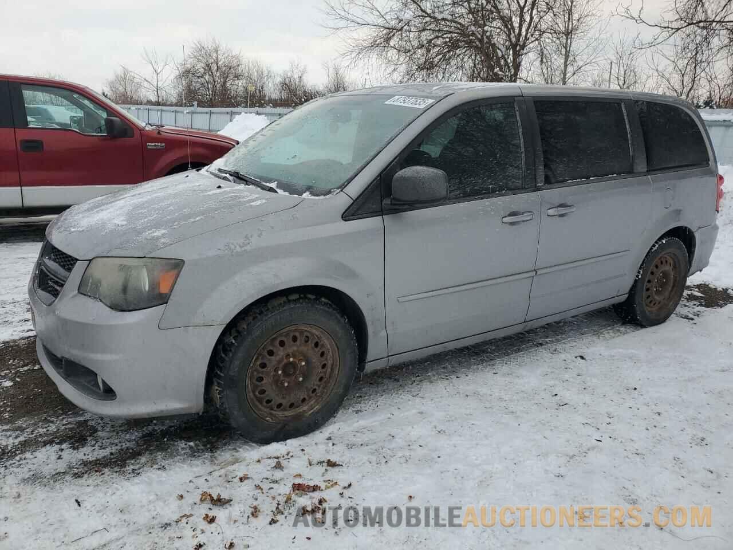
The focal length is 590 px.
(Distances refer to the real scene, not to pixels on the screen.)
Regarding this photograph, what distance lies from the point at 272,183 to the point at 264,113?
2149cm

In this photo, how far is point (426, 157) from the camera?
3.21 m

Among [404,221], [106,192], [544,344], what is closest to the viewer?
[404,221]

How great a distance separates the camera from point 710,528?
2436 millimetres

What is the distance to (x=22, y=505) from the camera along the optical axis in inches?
95.2

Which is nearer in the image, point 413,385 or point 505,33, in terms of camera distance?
point 413,385

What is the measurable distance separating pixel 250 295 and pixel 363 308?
63cm

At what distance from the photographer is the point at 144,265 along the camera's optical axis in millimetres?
2561

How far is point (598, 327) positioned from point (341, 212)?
2729 millimetres

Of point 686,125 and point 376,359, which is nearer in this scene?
point 376,359

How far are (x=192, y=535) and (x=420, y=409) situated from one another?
1.42 m

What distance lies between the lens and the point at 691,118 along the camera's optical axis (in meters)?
4.70

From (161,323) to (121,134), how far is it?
16.3ft

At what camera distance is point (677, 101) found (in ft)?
15.3

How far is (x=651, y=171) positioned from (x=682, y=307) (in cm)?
164

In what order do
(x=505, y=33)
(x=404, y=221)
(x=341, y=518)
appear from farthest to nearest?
(x=505, y=33) → (x=404, y=221) → (x=341, y=518)

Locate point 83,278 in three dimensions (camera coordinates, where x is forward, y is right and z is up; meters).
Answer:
(2.67, -1.27, -0.01)

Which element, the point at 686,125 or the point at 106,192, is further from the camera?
the point at 106,192

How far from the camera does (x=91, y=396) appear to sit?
266 cm

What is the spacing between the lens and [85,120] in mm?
6730

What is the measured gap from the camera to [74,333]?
2.62 metres

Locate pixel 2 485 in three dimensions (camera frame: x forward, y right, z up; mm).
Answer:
(2541, -1555, -900)

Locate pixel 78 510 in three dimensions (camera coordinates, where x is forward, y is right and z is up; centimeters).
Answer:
(240, -116, -95)
